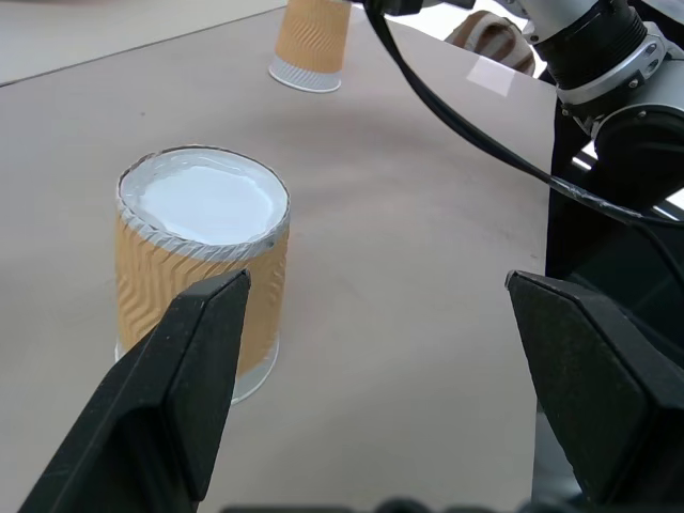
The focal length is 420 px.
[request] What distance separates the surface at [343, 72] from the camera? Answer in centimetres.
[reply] 45.8 centimetres
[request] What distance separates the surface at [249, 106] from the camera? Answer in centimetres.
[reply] 35.1 centimetres
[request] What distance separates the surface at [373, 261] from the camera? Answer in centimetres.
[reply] 25.8 centimetres
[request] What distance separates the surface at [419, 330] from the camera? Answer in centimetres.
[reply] 22.8 centimetres
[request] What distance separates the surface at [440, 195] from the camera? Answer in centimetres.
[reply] 33.2 centimetres
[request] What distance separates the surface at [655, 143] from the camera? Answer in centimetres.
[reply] 29.3 centimetres
